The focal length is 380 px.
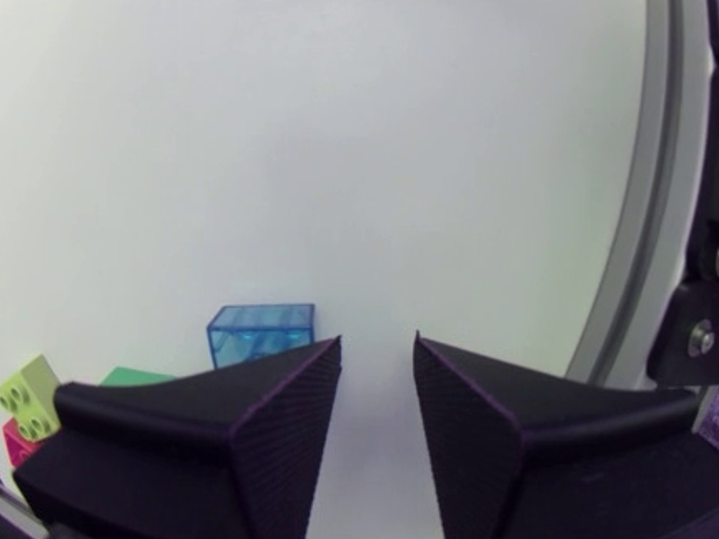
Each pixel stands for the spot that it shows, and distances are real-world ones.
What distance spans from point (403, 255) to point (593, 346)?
87 millimetres

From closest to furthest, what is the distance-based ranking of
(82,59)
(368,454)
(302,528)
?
1. (302,528)
2. (82,59)
3. (368,454)

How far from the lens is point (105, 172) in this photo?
10.9 cm

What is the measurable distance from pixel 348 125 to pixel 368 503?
0.522ft

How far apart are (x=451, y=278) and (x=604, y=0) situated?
0.448 feet

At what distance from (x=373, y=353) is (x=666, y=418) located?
0.342 feet

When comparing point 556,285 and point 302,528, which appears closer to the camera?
point 302,528

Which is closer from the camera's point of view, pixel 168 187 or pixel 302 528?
pixel 302 528

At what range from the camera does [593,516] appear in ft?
0.105

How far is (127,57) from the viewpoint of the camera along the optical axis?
0.099 meters

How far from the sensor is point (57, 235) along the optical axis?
0.113 m

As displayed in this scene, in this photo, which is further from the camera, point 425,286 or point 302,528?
point 425,286

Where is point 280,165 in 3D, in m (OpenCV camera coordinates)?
(-0.025, -0.032, 0.114)

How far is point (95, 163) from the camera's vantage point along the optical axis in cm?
10.8

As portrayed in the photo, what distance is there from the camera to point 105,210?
0.369 feet

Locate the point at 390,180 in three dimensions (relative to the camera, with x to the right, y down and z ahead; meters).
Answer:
(0.010, -0.028, 0.117)

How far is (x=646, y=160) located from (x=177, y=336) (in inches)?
7.50

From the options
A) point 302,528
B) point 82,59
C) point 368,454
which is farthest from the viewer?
point 368,454

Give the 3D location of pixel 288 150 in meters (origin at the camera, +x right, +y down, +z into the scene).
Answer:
(-0.022, -0.037, 0.113)

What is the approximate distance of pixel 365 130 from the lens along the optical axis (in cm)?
11.3

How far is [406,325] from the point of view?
0.130 meters

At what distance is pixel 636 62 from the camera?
0.110m
